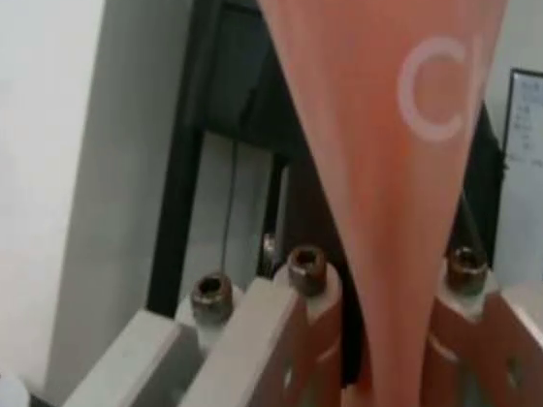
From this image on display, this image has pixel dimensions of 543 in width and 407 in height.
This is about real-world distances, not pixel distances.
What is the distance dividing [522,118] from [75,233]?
194.2 centimetres

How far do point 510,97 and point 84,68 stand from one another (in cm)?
191.2

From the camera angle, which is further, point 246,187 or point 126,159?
point 246,187

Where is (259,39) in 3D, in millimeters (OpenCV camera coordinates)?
(-17, -182, 694)

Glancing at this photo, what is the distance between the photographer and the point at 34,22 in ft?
2.412

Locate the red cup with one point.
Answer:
(382,58)

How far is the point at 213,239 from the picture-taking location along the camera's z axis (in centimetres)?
101.6

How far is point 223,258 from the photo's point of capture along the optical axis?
106.8cm

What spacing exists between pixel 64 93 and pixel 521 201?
6.457ft

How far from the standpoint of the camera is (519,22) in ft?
7.472

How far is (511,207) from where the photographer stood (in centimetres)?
206.6

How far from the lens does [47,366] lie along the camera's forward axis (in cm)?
73.9

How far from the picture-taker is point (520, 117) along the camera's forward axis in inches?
79.35

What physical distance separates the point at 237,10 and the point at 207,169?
1.144 feet

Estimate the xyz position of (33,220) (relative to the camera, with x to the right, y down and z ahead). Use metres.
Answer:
(-0.352, 0.018, 0.747)

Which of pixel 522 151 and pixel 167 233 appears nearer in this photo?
pixel 167 233

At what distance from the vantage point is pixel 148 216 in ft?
2.876

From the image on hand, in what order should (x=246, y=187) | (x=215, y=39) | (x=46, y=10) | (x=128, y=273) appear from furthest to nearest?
1. (x=246, y=187)
2. (x=128, y=273)
3. (x=46, y=10)
4. (x=215, y=39)
